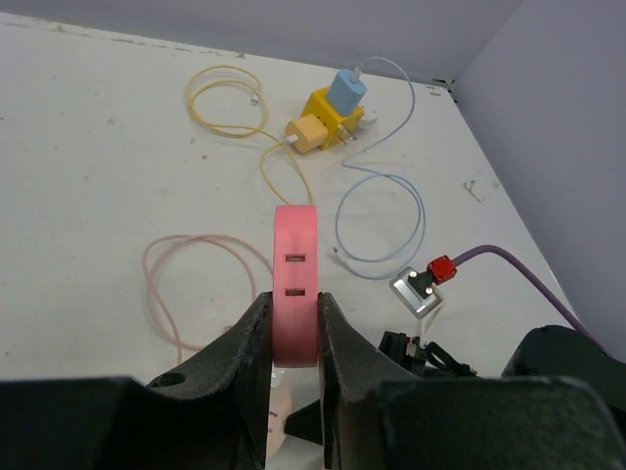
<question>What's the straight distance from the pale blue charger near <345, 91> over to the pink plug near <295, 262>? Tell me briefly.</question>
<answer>Roughly 15.8 in.</answer>
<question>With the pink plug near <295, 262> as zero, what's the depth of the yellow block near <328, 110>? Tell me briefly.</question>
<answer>About 14.6 in.</answer>
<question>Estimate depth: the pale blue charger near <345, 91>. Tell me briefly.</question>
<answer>19.1 in, roughly.</answer>
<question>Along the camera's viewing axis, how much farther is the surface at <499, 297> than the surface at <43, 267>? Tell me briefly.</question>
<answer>Approximately 8.6 in.</answer>
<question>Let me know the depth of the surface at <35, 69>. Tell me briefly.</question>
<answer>Its depth is about 16.7 in.</answer>
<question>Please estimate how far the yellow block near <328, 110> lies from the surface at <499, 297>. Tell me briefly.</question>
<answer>Best guess: 14.1 in.</answer>
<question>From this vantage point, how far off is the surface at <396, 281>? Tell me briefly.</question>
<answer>Approximately 12.7 in.</answer>
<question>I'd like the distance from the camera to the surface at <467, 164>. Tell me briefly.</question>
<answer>Its depth is about 27.0 in.</answer>
